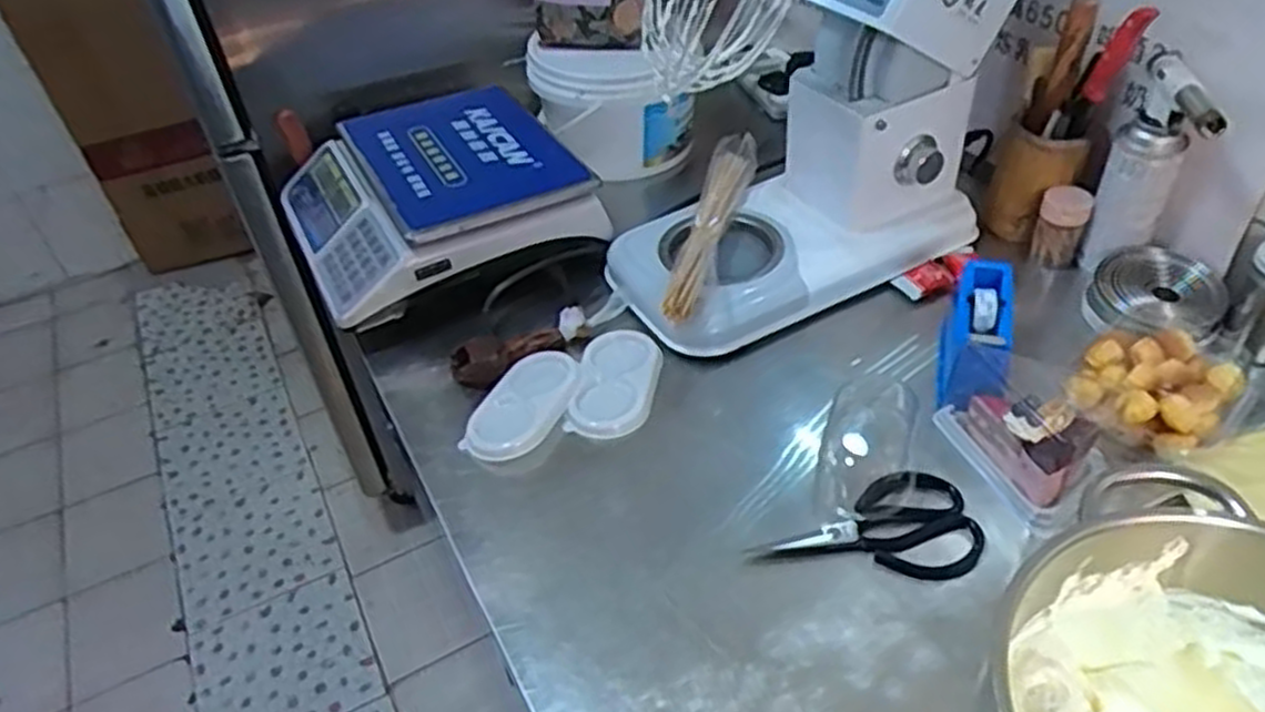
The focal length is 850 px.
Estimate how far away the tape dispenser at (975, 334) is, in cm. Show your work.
Edges: (979, 259), (965, 408)
Actual size ≈ 14.6 cm
Size in the image = √((979 - 965)² + (408 - 259)²) = 150 px
Depth = focal length · actual size / size in the image = 850 · 14.6 / 150 = 82.7 cm
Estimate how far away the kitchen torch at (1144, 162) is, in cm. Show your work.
Edges: (1191, 71), (1085, 272)
Actual size ≈ 23.4 cm
Size in the image = √((1191 - 1085)² + (272 - 71)²) = 227 px
Depth = focal length · actual size / size in the image = 850 · 23.4 / 227 = 87.6 cm
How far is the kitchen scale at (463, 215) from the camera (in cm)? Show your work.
Edges: (314, 281), (597, 178)
Actual size ≈ 37.2 cm
Size in the image = √((597 - 314)² + (281 - 178)²) = 301 px
Depth = focal length · actual size / size in the image = 850 · 37.2 / 301 = 105.0 cm
